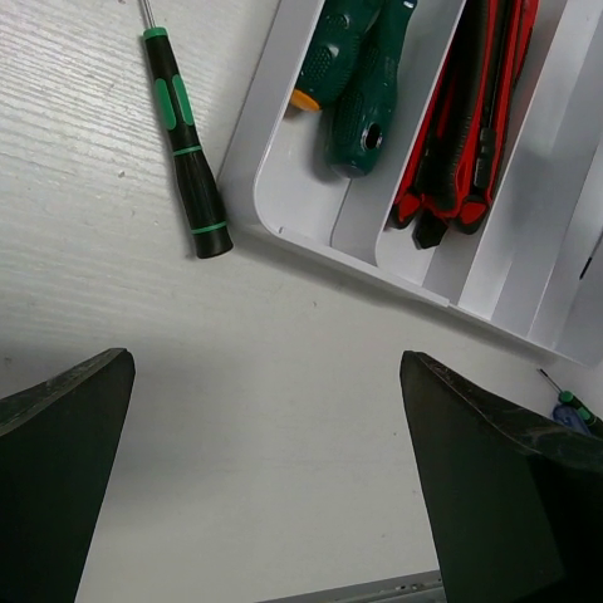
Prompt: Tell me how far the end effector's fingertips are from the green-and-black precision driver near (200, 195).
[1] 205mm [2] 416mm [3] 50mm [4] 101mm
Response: 4

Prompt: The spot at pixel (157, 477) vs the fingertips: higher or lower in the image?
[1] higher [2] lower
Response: 2

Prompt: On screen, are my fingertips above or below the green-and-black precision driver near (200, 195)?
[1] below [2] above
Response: 1

